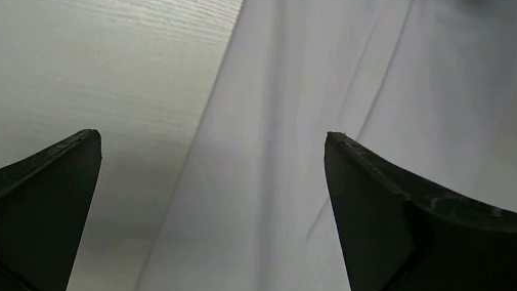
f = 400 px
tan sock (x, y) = Not in view.
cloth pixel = column 386, row 81
